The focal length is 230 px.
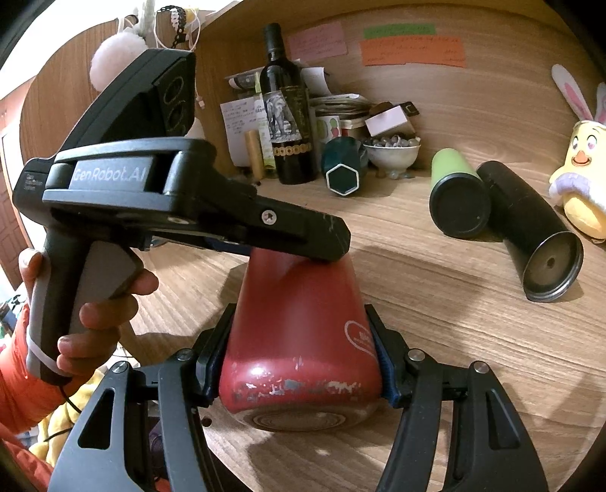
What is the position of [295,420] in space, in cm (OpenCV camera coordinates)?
(-0.1, 6.0, 6.7)

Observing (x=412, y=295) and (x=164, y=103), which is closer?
(x=164, y=103)

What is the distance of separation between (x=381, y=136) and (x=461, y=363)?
37.0 cm

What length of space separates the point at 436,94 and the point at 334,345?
45.5 centimetres

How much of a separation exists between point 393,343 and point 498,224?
181mm

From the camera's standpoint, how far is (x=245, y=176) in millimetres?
484

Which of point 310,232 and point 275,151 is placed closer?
point 310,232

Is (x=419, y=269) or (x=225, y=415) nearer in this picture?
(x=225, y=415)

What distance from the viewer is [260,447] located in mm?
80

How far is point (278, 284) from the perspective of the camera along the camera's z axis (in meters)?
0.091

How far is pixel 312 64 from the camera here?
1.333ft

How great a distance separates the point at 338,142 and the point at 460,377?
32.7 cm

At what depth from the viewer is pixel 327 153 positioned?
315 millimetres

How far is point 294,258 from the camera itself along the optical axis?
0.337ft

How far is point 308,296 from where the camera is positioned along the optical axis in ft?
0.276

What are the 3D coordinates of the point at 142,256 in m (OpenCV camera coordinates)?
(-0.205, 0.006, 0.260)

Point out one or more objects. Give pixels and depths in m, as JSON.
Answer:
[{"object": "bowl", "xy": [394, 151], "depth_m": 0.327}, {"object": "wine bottle", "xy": [286, 114], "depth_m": 0.316}, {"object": "red cup", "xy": [299, 341], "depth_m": 0.068}]

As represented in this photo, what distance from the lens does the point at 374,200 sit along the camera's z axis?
290 millimetres
